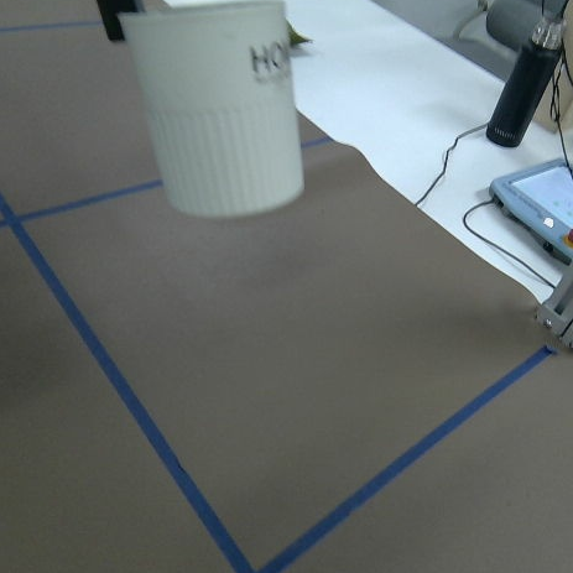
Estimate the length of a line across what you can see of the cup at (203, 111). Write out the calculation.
Actual size ~ 8.0 cm
Endpoints: (147, 118), (294, 102)
Size in the image = sqrt((294 - 147)**2 + (118 - 102)**2) = 148 px
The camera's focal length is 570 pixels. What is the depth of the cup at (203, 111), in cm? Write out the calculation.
Depth = focal length * actual size / size in the image = 570 * 8.0 / 148 = 30.8 cm
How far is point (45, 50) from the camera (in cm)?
74.8
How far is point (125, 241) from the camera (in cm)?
54.0
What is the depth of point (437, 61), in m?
1.140
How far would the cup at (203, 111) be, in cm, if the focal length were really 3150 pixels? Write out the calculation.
Depth = focal length * actual size / size in the image = 3150 * 8.0 / 148 = 170.3 cm
